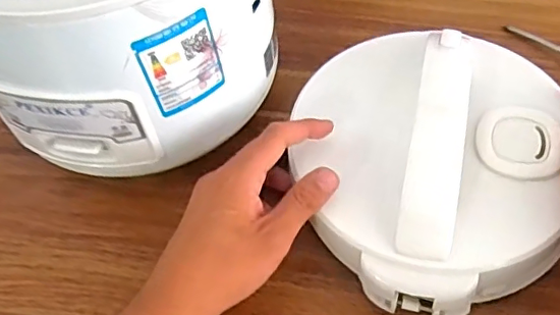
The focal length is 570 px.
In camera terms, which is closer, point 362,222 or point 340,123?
point 362,222

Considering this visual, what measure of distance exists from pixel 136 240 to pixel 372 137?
18.0cm

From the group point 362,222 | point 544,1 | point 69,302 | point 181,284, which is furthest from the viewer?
point 544,1

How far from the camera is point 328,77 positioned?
412 mm

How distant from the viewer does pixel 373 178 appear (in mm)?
364

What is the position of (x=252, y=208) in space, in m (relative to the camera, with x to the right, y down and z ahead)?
(-0.016, 0.030, 0.337)

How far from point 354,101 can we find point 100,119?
16.9 centimetres

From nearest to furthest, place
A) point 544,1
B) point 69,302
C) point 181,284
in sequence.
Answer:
point 181,284 → point 69,302 → point 544,1

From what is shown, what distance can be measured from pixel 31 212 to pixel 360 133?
0.244 metres

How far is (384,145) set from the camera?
375mm

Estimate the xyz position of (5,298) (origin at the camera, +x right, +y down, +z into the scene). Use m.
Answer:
(-0.178, 0.091, 0.392)

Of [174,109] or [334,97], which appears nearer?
[174,109]

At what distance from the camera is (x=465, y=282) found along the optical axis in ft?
1.067

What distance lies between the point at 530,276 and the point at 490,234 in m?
0.045

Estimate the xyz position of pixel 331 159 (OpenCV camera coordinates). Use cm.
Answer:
(3.5, 0.1, 37.9)

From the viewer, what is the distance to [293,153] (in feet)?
1.255

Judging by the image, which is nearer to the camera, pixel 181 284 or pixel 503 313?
pixel 181 284

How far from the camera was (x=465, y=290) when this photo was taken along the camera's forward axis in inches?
12.81

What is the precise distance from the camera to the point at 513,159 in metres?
0.359

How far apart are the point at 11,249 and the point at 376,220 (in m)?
0.251

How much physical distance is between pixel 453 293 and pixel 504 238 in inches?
1.81

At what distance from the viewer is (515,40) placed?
0.474 m

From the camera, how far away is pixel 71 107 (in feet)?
1.084
